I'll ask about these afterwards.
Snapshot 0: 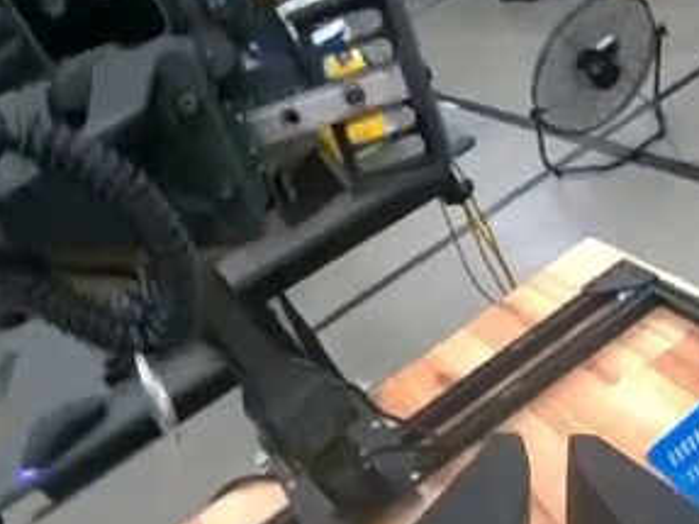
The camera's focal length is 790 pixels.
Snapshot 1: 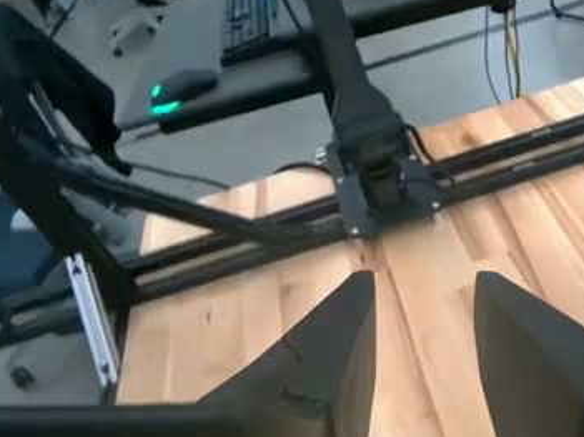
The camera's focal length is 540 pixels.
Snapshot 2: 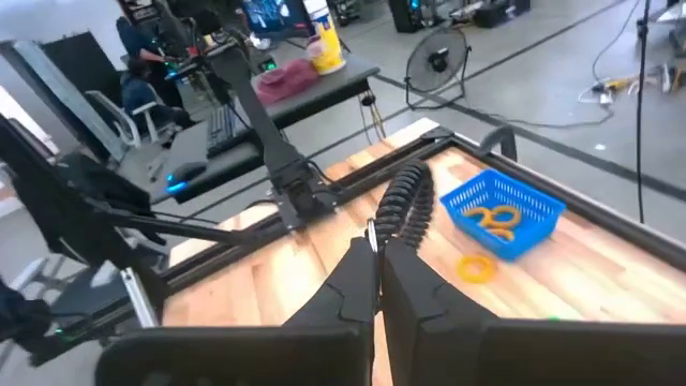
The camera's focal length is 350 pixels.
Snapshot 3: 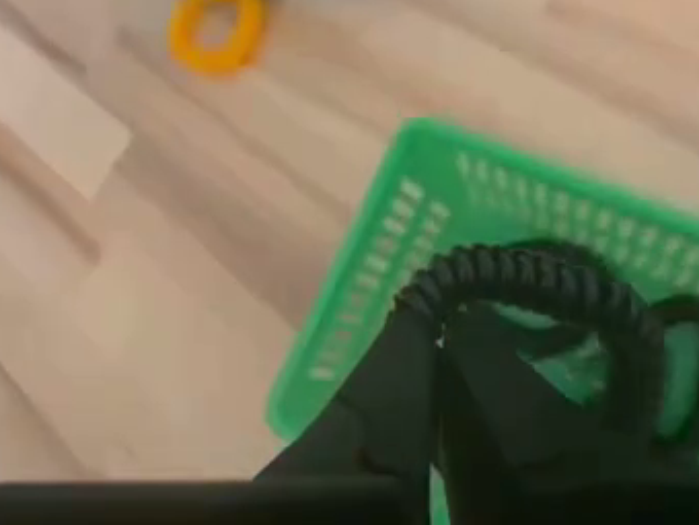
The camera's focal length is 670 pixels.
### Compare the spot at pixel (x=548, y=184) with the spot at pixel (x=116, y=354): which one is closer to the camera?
The spot at pixel (x=548, y=184) sits closer.

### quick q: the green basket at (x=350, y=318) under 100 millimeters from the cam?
No

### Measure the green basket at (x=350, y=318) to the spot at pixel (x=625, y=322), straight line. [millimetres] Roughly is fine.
roughly 124 millimeters

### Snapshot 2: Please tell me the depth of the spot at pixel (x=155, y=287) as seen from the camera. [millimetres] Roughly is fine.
About 720 millimeters.

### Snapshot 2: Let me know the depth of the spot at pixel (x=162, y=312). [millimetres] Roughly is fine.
705 millimeters.

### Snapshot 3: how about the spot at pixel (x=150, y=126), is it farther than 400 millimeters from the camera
No

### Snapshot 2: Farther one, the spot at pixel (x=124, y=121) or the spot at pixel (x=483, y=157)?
The spot at pixel (x=124, y=121).

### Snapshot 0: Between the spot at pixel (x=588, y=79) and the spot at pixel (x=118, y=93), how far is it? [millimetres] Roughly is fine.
Approximately 2930 millimeters.

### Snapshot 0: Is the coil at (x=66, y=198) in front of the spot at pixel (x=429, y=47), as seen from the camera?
Yes

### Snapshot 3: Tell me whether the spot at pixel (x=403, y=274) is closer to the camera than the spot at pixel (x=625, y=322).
No

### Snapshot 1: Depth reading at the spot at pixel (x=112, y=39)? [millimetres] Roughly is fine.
That's 3961 millimeters.

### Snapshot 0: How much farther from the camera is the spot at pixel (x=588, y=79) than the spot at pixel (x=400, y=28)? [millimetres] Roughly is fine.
It's 2680 millimeters deeper.

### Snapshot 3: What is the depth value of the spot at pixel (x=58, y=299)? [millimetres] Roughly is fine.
Roughly 334 millimeters from the viewpoint.

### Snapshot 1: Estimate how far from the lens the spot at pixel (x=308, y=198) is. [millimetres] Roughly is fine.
Its depth is about 780 millimeters.

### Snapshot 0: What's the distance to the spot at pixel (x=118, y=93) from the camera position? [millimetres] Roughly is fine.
Depth: 222 millimeters.

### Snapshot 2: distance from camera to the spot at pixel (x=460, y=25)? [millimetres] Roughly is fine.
Roughly 4564 millimeters.

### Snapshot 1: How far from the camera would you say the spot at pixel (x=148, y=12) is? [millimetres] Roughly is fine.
Maybe 3968 millimeters.

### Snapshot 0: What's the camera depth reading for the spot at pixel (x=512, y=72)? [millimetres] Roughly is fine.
Approximately 4323 millimeters.

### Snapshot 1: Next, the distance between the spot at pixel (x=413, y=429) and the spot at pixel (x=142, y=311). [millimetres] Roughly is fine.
Straight line: 390 millimeters.

